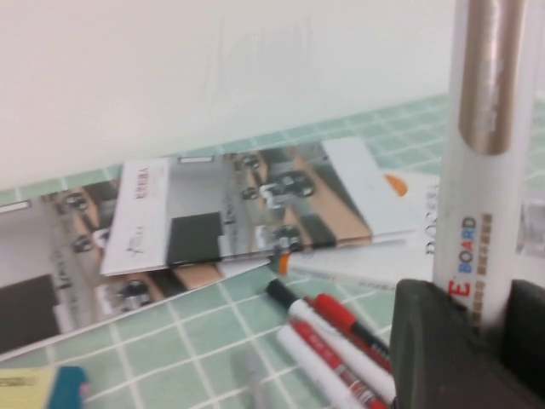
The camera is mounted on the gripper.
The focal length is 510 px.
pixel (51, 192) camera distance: 58 centimetres
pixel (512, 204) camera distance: 10 centimetres
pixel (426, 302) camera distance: 10 centimetres
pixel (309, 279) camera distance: 47 centimetres
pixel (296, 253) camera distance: 48 centimetres
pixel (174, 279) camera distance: 46 centimetres
